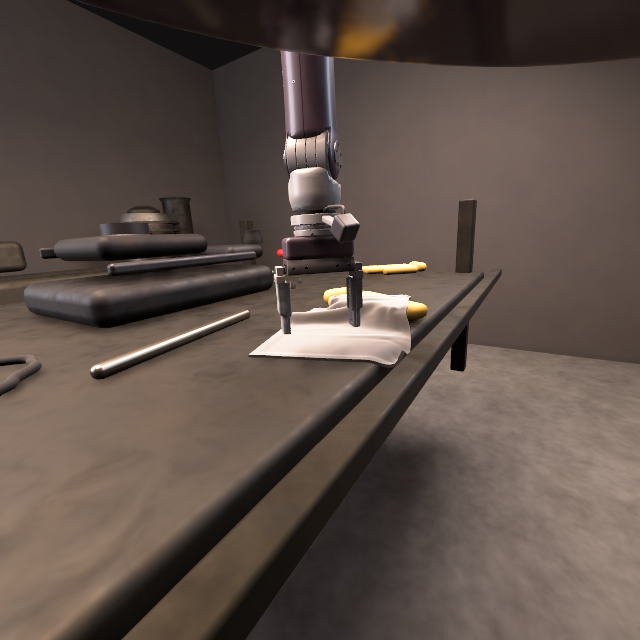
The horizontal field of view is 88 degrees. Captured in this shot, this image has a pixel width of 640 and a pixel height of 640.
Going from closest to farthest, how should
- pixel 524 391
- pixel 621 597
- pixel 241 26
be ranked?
pixel 241 26 → pixel 621 597 → pixel 524 391

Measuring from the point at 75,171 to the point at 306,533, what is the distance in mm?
3482

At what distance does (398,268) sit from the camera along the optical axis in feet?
4.625

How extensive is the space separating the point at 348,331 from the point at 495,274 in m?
0.863

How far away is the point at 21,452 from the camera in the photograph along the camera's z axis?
0.960 feet

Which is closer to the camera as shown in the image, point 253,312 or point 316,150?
point 316,150

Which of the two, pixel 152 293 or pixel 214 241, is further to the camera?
pixel 214 241

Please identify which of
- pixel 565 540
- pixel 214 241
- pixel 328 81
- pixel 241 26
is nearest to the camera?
pixel 241 26

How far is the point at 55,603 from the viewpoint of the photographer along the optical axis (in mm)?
166

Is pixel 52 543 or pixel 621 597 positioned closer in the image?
pixel 52 543

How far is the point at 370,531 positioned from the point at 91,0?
132.9 cm

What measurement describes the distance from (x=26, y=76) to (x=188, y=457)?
3498 millimetres

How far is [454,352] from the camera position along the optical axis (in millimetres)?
1462

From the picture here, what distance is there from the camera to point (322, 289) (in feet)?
3.658

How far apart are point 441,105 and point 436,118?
9.2cm

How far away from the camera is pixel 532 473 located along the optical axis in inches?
53.03

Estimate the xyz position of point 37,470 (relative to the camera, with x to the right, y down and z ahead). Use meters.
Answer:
(-0.229, 0.122, 0.268)

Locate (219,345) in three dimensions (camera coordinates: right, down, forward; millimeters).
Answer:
(-173, 44, 567)

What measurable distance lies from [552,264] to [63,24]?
417.4 cm

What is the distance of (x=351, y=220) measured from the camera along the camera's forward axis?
377 mm

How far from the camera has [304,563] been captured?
102.1cm

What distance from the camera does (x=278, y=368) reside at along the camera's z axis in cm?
45.4

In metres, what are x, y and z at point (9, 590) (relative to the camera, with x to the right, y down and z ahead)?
(-0.164, 0.143, 0.174)
